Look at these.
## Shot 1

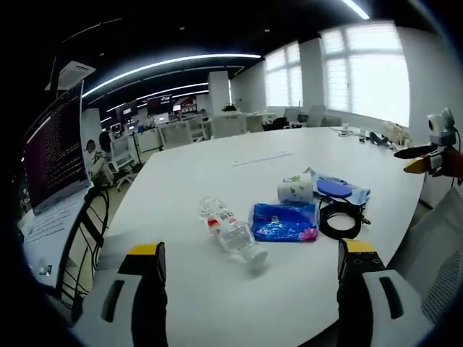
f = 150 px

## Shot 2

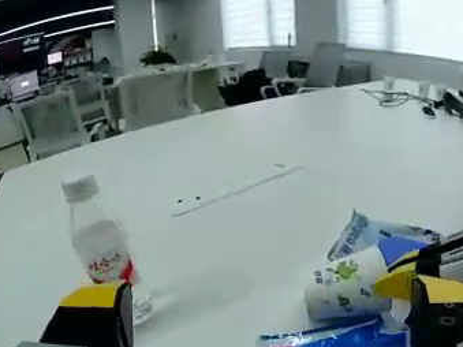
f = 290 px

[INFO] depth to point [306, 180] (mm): 548
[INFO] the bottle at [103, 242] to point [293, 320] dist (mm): 205
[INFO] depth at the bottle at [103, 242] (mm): 236
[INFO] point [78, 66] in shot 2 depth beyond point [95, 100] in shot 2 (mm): 2610
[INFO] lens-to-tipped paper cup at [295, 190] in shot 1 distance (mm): 330
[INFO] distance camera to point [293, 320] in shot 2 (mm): 275
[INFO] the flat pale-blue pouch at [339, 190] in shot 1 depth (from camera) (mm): 361
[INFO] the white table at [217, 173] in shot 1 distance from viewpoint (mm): 548
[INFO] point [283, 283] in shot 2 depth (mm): 326
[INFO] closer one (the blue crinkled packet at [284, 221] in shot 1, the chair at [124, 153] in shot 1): blue crinkled packet
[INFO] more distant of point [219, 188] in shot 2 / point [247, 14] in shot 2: point [247, 14] in shot 2
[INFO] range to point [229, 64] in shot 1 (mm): 4367
